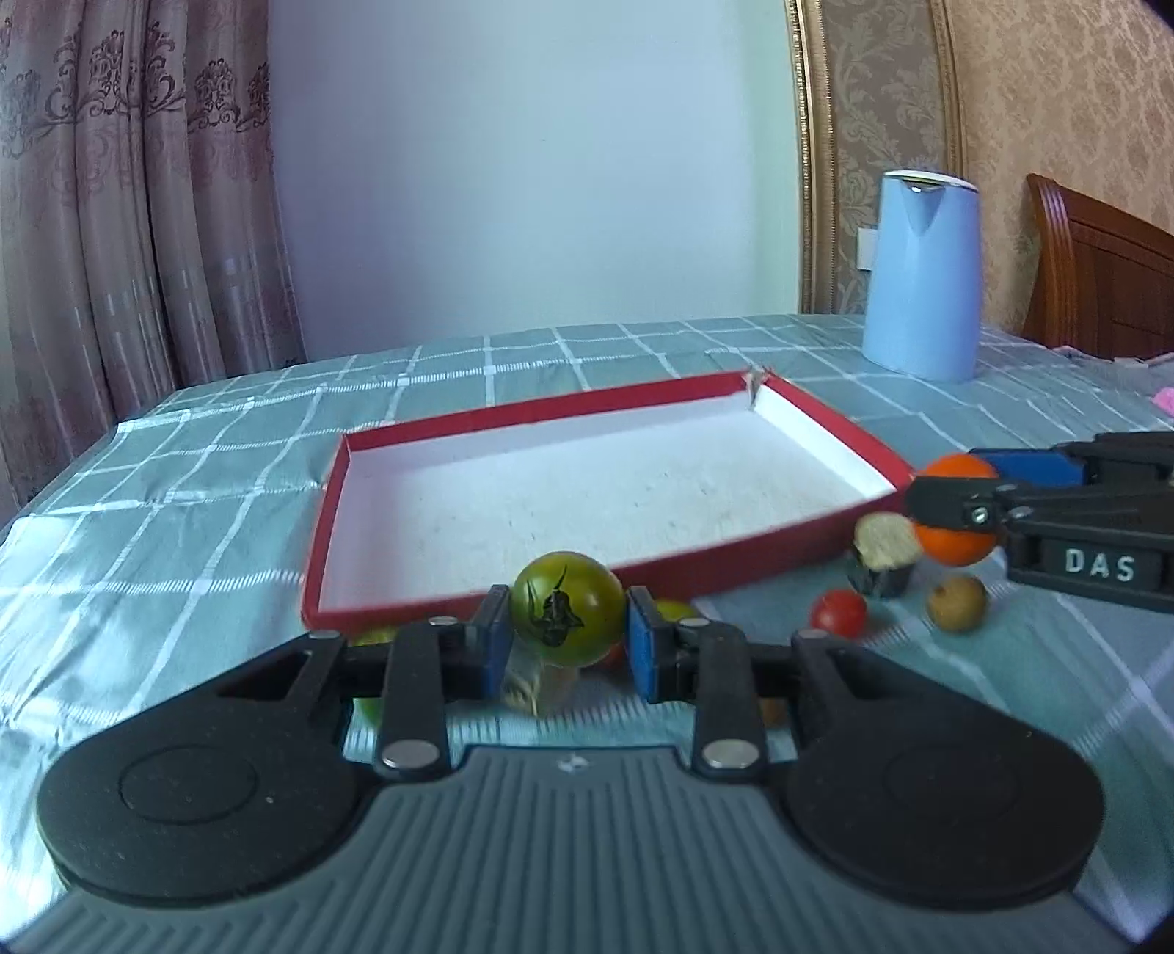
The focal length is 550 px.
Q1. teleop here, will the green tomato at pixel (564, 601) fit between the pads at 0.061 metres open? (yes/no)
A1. Yes

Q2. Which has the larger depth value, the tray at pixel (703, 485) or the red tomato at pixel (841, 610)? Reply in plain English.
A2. The tray is further.

